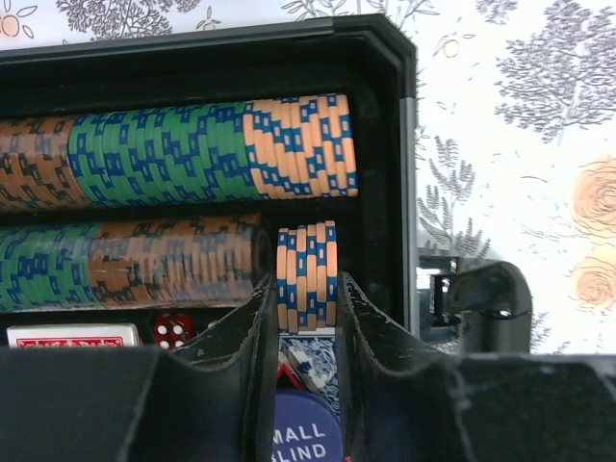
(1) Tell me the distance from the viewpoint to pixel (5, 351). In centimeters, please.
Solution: Pixel (5, 351) sits about 3.5 cm away.
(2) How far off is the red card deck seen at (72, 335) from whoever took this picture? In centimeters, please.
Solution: Estimated at 17.8 cm.
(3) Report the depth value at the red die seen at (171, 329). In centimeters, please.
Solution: It's 17.4 cm away.
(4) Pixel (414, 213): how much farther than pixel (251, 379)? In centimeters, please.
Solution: Pixel (414, 213) is farther by 5.7 cm.
